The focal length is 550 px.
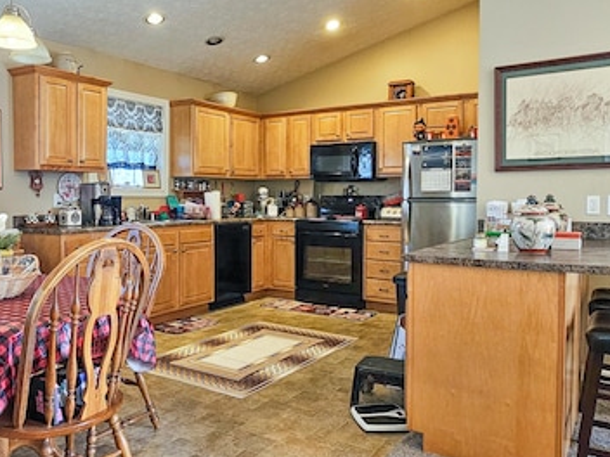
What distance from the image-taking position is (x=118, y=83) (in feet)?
16.8

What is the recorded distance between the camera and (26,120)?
4117 mm

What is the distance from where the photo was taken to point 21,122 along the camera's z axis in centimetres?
415

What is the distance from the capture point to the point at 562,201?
340cm

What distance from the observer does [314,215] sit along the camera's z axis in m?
6.48

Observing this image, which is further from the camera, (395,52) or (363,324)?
(395,52)

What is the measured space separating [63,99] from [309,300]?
3166 millimetres

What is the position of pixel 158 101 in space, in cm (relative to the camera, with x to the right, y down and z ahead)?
(-153, -133, 557)

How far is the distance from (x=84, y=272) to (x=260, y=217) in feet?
9.17

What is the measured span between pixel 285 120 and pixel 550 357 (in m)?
4.68

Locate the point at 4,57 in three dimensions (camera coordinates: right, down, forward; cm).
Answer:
(-231, -131, 400)

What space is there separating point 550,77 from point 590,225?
908mm

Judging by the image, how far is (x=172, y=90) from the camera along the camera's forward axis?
18.8 ft

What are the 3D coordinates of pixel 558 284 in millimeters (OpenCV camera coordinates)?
(961, 211, 2200)

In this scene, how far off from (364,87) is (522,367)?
15.0 ft

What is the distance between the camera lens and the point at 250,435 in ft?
8.77

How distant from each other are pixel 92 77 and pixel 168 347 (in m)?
2.43

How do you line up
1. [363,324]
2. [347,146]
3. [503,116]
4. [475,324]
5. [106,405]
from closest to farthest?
[106,405] → [475,324] → [503,116] → [363,324] → [347,146]

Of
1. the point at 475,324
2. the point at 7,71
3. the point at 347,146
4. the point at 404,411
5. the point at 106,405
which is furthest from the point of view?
the point at 347,146

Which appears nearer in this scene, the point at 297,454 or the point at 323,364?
the point at 297,454

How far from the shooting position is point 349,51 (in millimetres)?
6251

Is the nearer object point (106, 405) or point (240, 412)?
point (106, 405)

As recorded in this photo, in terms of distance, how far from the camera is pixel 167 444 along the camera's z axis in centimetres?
256
